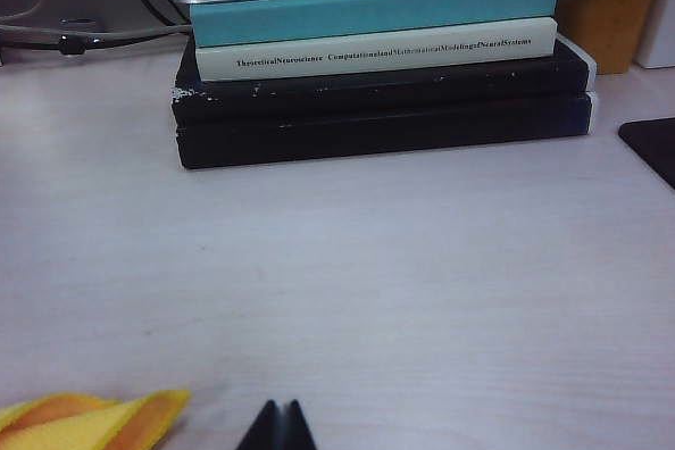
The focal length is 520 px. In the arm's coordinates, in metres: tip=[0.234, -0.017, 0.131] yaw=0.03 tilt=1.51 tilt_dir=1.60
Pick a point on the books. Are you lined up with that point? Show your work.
Books: pixel (380, 65)
Spot straight below the gripper: below the image
Gap right in the image ~ 0.037 m
Gap up in the image ~ 0.298 m
Image right, in the arm's axes = (cos(yaw), sin(yaw)) = (cos(0.03), sin(0.03)) = (1.000, 0.030)
Image up, in the arm's axes = (-sin(yaw), cos(yaw)) = (-0.030, 1.000)
Move = gap right * image right + gap up * image up = 0.037 * (1.000, 0.030) + 0.298 * (-0.030, 1.000) = (0.028, 0.299) m
New position = tip + move = (0.234, -0.017) + (0.028, 0.299) = (0.262, 0.282) m
Distance to move = sqrt(0.028**2 + 0.299**2) = 0.300 m
Lined up (within 0.02 m)? 0.300 >= 0.02, so no
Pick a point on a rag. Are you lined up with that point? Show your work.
Rag: pixel (67, 435)
Spot straight below the gripper: below the image
Gap right in the image ~ -0.095 m
Gap up in the image ~ 0.050 m
Image right, in the arm's axes = (cos(yaw), sin(yaw)) = (cos(0.03), sin(0.03)) = (1.000, 0.030)
Image up, in the arm's axes = (-sin(yaw), cos(yaw)) = (-0.030, 1.000)
Move = gap right * image right + gap up * image up = -0.095 * (1.000, 0.030) + 0.050 * (-0.030, 1.000) = (-0.097, 0.047) m
New position = tip + move = (0.234, -0.017) + (-0.097, 0.047) = (0.137, 0.030) m
Distance to move = sqrt((-0.097)**2 + 0.047**2) = 0.108 m
Lined up (within 0.02 m)? 0.108 >= 0.02, so no
